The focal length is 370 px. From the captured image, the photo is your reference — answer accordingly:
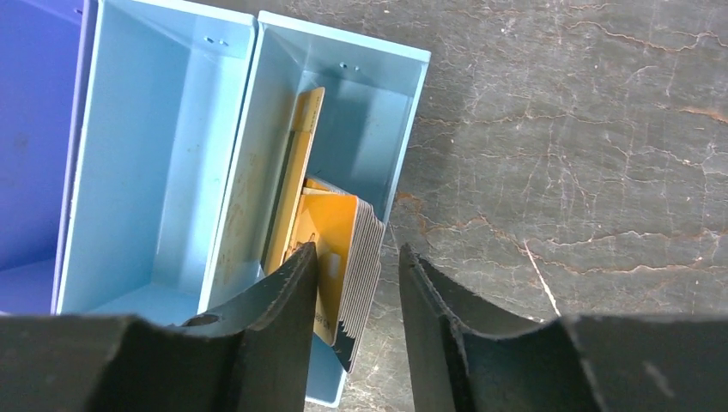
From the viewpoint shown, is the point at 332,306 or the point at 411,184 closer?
the point at 332,306

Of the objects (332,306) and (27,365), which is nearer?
(27,365)

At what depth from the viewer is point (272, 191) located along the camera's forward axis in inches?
8.37

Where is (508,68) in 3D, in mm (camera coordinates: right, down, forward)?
(88, -83, 221)

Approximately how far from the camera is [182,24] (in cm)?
18.0

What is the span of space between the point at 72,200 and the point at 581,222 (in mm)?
276

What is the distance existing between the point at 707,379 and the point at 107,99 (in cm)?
22.0

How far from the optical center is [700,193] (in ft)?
0.713

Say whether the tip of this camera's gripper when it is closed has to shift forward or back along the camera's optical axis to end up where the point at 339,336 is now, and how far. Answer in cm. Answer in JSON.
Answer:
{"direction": "back", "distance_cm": 1.8}

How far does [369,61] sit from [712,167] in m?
0.211

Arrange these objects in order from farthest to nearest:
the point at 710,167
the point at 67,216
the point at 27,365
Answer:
1. the point at 710,167
2. the point at 67,216
3. the point at 27,365

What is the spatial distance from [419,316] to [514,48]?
0.193m

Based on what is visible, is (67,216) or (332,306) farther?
(67,216)

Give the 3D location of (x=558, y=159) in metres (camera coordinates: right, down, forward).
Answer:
(0.119, -0.029, 0.223)

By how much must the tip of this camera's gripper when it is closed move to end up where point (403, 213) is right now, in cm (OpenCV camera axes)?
(2.8, -1.3, 8.6)

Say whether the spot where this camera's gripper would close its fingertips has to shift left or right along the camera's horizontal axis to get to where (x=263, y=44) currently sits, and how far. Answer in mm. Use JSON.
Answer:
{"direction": "left", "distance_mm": 40}

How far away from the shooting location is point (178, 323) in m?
0.217

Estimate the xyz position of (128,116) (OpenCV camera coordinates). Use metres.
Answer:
(-0.122, -0.048, 0.193)

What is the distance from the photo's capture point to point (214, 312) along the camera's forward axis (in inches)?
3.15

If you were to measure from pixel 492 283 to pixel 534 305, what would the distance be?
30 mm

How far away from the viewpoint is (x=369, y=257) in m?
0.134

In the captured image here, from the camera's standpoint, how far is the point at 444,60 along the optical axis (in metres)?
0.224

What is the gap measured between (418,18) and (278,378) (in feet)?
0.710

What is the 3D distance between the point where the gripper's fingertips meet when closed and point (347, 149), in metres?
0.099

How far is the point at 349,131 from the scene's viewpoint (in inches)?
9.10

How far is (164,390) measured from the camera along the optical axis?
0.038 m

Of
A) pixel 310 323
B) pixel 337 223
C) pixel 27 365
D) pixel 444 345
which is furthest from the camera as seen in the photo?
pixel 337 223
